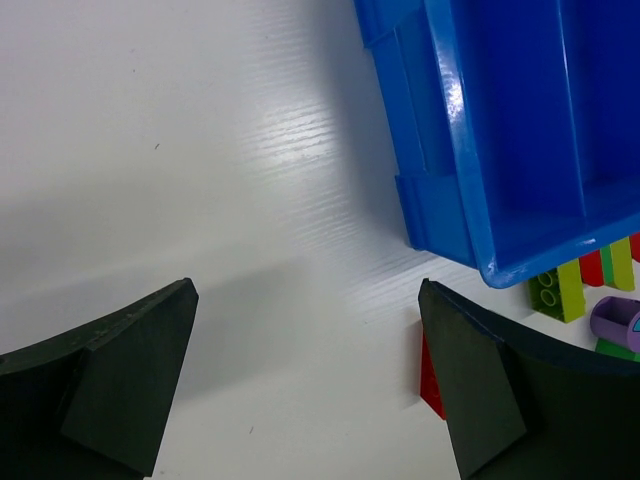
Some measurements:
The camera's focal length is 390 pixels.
Operator: closer one? point column 164, row 450 / point column 538, row 259
Options: point column 164, row 450 | point column 538, row 259
Robot: point column 538, row 259
Operator: Which is the closer of the two, point column 517, row 336 or point column 584, row 62?
Options: point column 517, row 336 | point column 584, row 62
Robot: point column 517, row 336
Operator: Checking: how far is point column 359, row 58 from my camera right now?
Options: 39.8 centimetres | 23.8 centimetres | 66.4 centimetres
Robot: 23.8 centimetres
Operator: Need depth of point column 221, row 379 from the camera.
Options: 24.6 centimetres | 79.8 centimetres | 44.3 centimetres
Robot: 24.6 centimetres
Operator: For the log: distance between point column 538, row 259 and point column 517, row 336?
Options: 4.2 centimetres | 12.6 centimetres | 7.3 centimetres | 21.8 centimetres
Robot: 12.6 centimetres
Operator: Quick one: depth of point column 419, row 353?
Options: 59.9 centimetres | 13.6 centimetres | 6.5 centimetres | 28.5 centimetres
Robot: 28.5 centimetres
